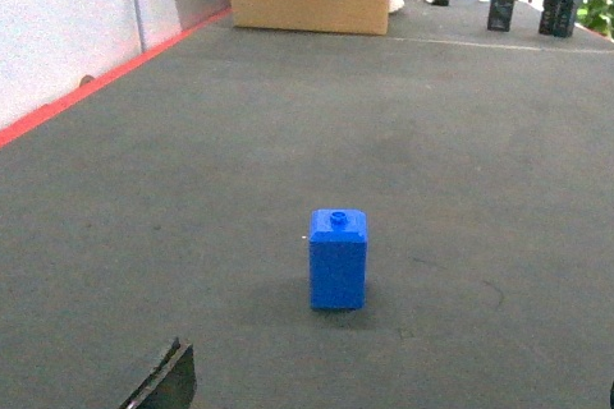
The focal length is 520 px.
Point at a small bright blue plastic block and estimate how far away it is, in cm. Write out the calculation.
Position in the image: (337, 229)
Edges: (338, 210), (338, 308)
Size in pixels = 308 - 210 = 98 px
Actual size ≈ 8.2 cm
Distance = focal length * actual size / size in pixels = 520 * 8.2 / 98 = 43.5 cm
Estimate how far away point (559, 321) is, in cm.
43.0
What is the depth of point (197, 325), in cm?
40.8
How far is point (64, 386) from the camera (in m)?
0.35
